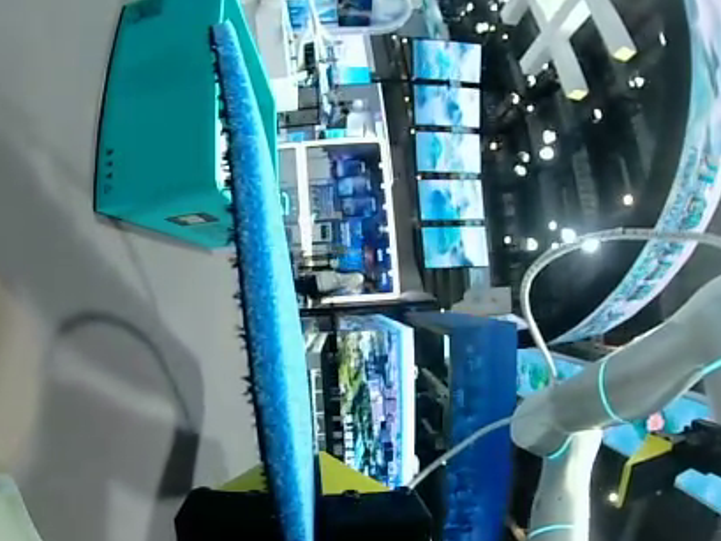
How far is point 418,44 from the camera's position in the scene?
6.521 meters

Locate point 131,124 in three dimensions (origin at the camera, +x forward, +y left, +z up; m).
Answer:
(0.312, 0.228, 0.160)

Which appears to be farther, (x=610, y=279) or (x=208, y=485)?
(x=610, y=279)

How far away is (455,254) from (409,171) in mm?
1785

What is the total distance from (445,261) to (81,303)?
273.34 inches

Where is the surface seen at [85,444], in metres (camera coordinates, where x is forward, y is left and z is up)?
(0.244, 0.250, -0.153)

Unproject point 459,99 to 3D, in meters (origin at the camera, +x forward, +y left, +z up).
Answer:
(6.786, -2.025, 3.466)

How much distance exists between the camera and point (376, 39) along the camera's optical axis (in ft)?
21.628

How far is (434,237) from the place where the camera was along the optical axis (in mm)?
6954

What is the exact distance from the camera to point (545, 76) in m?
5.351

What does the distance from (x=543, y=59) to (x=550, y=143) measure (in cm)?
154.4

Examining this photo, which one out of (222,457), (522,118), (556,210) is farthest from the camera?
(522,118)

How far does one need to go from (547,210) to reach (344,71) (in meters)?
4.481

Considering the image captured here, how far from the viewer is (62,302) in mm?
249

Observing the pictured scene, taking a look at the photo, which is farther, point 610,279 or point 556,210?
point 556,210

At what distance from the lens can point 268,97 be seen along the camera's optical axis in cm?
64.6

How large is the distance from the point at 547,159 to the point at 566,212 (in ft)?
3.488

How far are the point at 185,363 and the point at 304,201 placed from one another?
612.5cm

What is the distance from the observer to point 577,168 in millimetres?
5230

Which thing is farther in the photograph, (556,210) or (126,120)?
(556,210)

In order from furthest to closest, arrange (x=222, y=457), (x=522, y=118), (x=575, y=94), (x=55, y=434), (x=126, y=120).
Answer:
(x=522, y=118)
(x=575, y=94)
(x=222, y=457)
(x=126, y=120)
(x=55, y=434)

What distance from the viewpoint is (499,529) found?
2278mm

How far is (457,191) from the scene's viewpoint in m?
6.973
